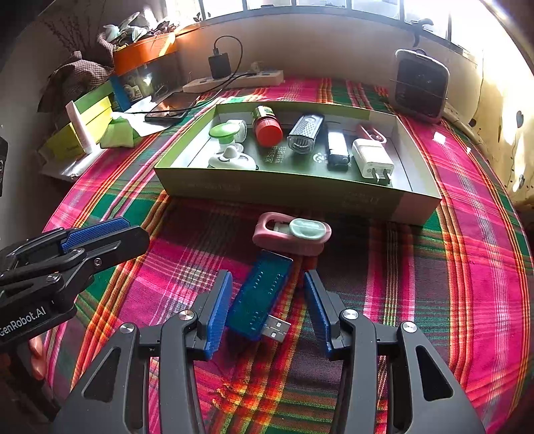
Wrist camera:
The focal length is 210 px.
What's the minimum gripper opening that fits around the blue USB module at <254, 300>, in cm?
2.1 centimetres

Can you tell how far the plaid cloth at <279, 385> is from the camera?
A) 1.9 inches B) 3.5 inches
B) 3.5 inches

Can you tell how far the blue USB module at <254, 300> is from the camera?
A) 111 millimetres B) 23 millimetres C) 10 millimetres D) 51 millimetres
A) 111 millimetres

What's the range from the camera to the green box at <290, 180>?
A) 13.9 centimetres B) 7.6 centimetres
A) 13.9 centimetres

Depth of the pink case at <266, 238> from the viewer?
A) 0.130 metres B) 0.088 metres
A) 0.130 metres

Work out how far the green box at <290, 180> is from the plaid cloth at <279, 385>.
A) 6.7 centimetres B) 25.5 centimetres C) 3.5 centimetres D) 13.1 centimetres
D) 13.1 centimetres

